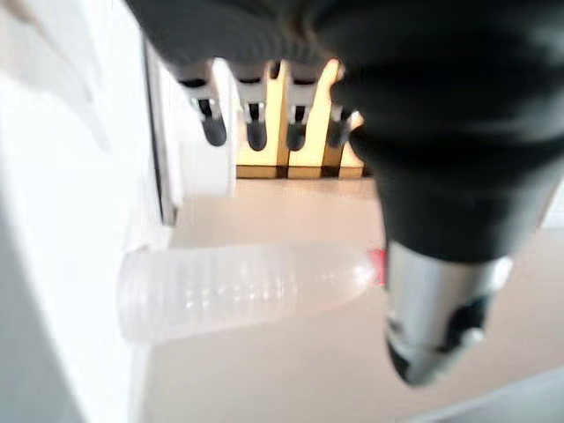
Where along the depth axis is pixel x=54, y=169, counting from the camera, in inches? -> The depth is 3.5 inches.
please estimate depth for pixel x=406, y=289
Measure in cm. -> Its depth is about 8.1 centimetres.
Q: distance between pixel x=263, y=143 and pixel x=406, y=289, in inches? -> That's roughly 5.9 inches.
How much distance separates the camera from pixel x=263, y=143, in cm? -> The depth is 19.8 centimetres.
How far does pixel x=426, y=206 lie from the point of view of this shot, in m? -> The camera is 0.064 metres from pixel x=426, y=206.
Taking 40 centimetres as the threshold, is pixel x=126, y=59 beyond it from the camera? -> no
